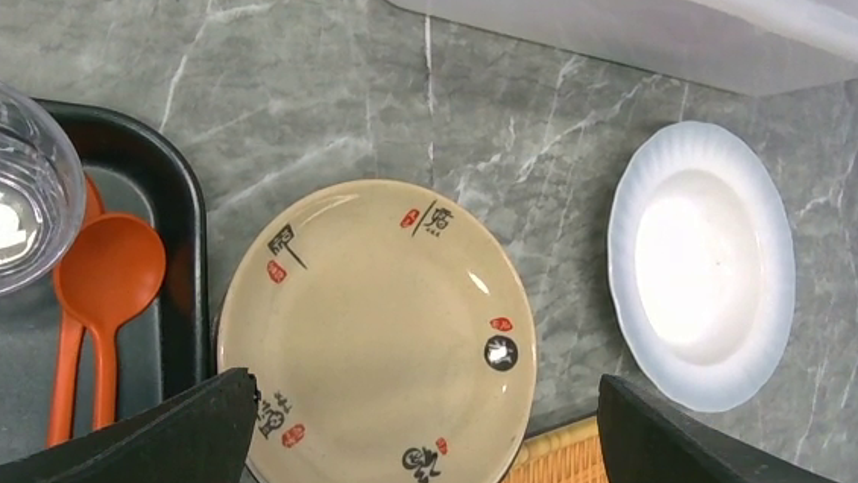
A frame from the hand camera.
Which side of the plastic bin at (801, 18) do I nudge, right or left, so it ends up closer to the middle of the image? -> right
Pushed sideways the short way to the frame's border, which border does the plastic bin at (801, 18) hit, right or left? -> right
